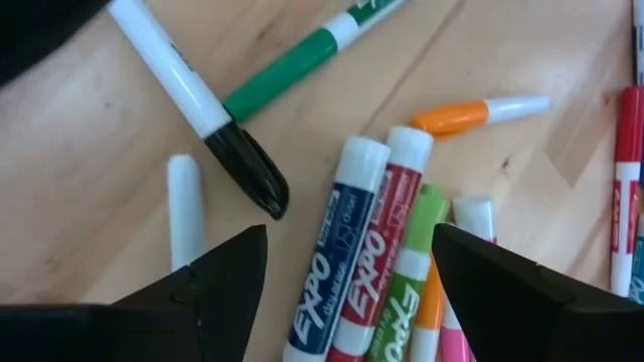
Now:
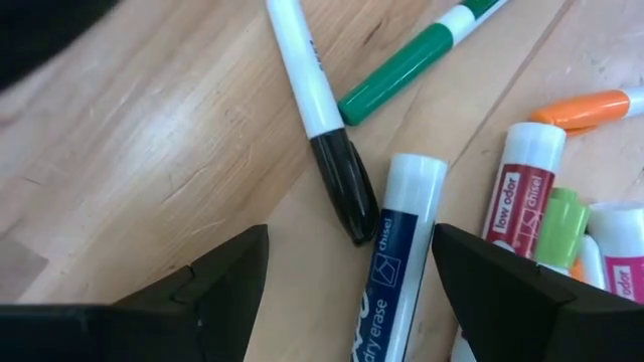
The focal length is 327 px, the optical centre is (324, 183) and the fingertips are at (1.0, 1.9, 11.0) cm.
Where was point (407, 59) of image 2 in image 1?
[292, 61]
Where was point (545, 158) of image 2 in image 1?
[414, 160]
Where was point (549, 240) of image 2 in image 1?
[417, 230]
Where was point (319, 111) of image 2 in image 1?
[200, 110]
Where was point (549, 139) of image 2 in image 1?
[418, 143]
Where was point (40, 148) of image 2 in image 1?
out of view
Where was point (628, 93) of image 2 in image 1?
[490, 103]
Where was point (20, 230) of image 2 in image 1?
out of view
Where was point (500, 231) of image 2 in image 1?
[374, 222]
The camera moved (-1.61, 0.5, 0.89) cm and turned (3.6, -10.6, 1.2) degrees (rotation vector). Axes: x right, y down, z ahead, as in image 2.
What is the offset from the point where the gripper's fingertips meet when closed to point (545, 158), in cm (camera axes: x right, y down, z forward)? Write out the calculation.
Match in image 1: (414, 160)
Lens distortion: small
Corrected for the turn = (414, 160) rotated by (-3.6, 10.6, -1.2) degrees = (483, 177)
Disparity in x = 483 - 545 = -62 px
Pixels from centre = 483 - 324 = 159 px
Depth = (focal length * move right - pixels from centre * move ahead) / disparity = (327 * (-1.61) - 159 * 0.89) / (-62) = (-526.47 - 141.51) / (-62) = -667.98 / (-62) = 10.8 cm
Right of the camera = (x - centre x) * depth / focal length = (545 - 324) * 10.8 / 327 = 7.3 cm
Down from the camera = (y - centre y) * depth / focal length = (158 - 183) * 10.8 / 327 = -0.8 cm
From the fingertips = (right, down, depth) - fingertips = (7.3, -0.8, 10.8) - (1.0, 1.9, 11.0) = (6.3, -2.7, -0.2) cm
Would the fingertips close on that exact spot? no
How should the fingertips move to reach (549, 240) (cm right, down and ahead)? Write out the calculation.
Match in image 1: (417, 230)
Lens distortion: small
Corrected for the turn = (417, 230) rotated by (-3.6, 10.6, -1.2) degrees = (490, 253)
Disparity in x = 490 - 549 = -59 px
Pixels from centre = 490 - 324 = 166 px
Depth = (focal length * move right - pixels from centre * move ahead) / disparity = (327 * (-1.61) - 166 * 0.89) / (-59) = (-526.47 - 147.74) / (-59) = -674.21 / (-59) = 11.4 cm
Right of the camera ~ 8.0 cm
Down from the camera ~ 2.0 cm
From the fingertips = (right, down, depth) - fingertips = (8.0, 2.0, 11.4) - (1.0, 1.9, 11.0) = (7.0, 0.1, 0.4) cm
Would the fingertips close on that exact spot? no
